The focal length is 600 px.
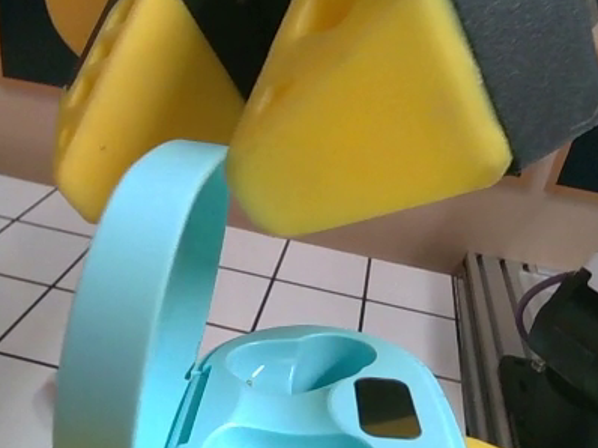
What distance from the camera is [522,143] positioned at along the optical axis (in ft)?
0.298

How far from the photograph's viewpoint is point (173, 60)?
0.148 metres

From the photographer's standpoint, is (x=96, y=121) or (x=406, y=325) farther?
(x=406, y=325)

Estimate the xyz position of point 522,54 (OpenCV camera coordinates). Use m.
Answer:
(0.033, -0.025, 0.089)

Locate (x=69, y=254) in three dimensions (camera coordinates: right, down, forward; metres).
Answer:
(-0.241, 0.033, 0.623)

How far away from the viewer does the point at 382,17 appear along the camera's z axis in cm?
7.7

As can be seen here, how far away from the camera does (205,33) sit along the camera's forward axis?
0.154 metres

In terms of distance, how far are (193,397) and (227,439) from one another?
1.0 centimetres

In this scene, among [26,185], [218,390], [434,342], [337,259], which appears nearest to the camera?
[218,390]

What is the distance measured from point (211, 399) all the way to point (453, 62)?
5.5cm

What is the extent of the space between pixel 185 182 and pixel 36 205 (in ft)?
2.307

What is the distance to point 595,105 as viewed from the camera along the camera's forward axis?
0.106 meters

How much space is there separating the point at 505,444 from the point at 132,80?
1.462 feet

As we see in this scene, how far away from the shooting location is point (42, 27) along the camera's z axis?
2.392 ft

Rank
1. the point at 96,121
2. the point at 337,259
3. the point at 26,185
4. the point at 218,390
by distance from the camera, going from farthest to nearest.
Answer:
the point at 26,185
the point at 337,259
the point at 96,121
the point at 218,390

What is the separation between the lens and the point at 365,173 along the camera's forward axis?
8.7cm

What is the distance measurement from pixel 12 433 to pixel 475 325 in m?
0.446

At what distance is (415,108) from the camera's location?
83 mm

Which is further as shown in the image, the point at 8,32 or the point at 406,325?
the point at 8,32

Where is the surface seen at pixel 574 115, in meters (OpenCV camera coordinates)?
(0.046, -0.018, 0.101)

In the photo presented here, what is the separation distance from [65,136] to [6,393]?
1.249 ft

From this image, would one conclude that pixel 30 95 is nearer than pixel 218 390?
No

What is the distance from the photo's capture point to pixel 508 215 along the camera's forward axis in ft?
2.423
